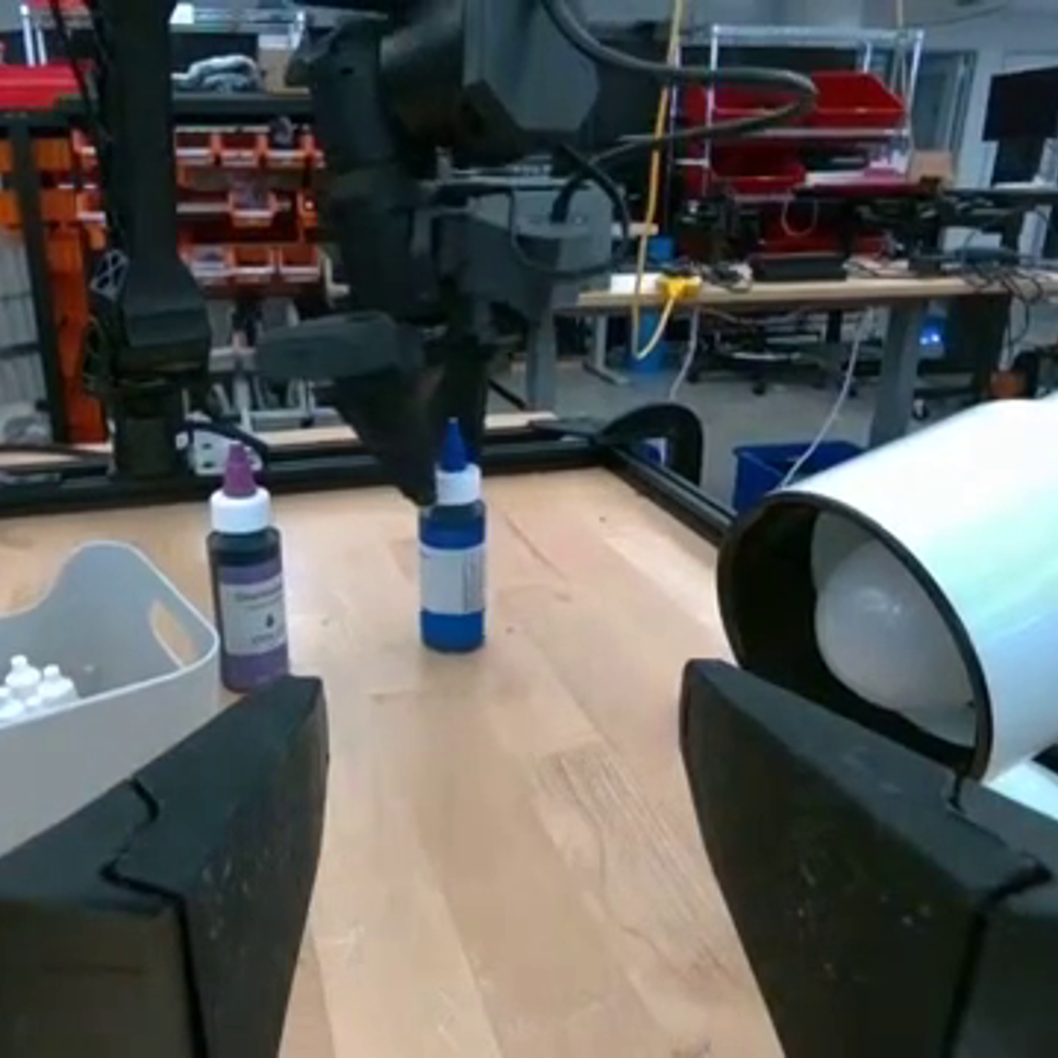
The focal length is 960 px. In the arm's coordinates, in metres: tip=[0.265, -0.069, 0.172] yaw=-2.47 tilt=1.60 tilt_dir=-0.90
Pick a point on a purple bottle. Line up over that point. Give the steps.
Purple bottle: pixel (245, 542)
Going straight down, the gripper lands: below the picture
Gap right in the picture ≈ -0.091 m
Gap up in the picture ≈ 0.316 m
Picture right, in the arm's axes = (cos(yaw), sin(yaw)) = (cos(-2.47), sin(-2.47)) = (-0.783, -0.622)
Picture up, in the arm's axes = (-sin(yaw), cos(yaw)) = (0.622, -0.783)
Move = gap right * picture right + gap up * picture up = -0.091 * (-0.783, -0.622) + 0.316 * (0.622, -0.783) = (0.268, -0.191) m
Target = tip + move = (0.265, -0.069) + (0.268, -0.191) = (0.533, -0.260) m
Length of the move = sqrt(0.268^2 + (-0.191)^2) = 0.329 m
Lined up to begin with (within 0.02 m)? 0.329 >= 0.02, so no
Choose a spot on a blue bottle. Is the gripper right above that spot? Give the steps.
Blue bottle: pixel (454, 533)
Going straight down, the gripper lands: below the picture
Gap right in the picture ≈ 0.006 m
Gap up in the picture ≈ 0.363 m
Picture right, in the arm's axes = (cos(yaw), sin(yaw)) = (cos(-2.47), sin(-2.47)) = (-0.783, -0.622)
Picture up, in the arm's axes = (-sin(yaw), cos(yaw)) = (0.622, -0.783)
Move = gap right * picture right + gap up * picture up = 0.006 * (-0.783, -0.622) + 0.363 * (0.622, -0.783) = (0.221, -0.288) m
Target = tip + move = (0.265, -0.069) + (0.221, -0.288) = (0.486, -0.357) m
Length of the move = sqrt(0.221^2 + (-0.288)^2) = 0.363 m
Lined up (within 0.02 m)? 0.363 >= 0.02, so no
